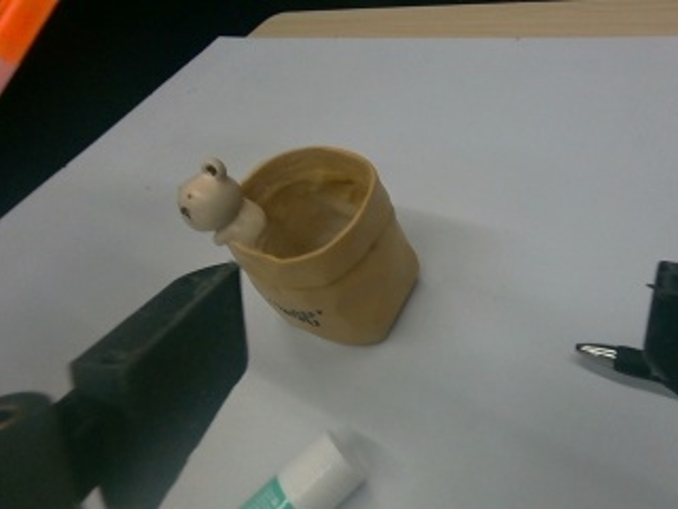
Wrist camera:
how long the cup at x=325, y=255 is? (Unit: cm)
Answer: Around 10.2 cm
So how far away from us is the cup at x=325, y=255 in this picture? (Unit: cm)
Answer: Around 18.0 cm
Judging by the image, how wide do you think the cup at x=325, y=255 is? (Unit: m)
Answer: Around 0.070 m
